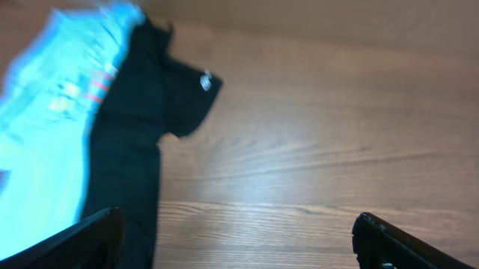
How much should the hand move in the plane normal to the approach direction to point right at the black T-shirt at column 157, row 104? Left 6.0 inches and down 2.9 inches.
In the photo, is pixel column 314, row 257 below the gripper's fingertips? Yes.
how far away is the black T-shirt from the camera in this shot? 17.6 inches.
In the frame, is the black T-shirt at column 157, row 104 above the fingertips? Yes.
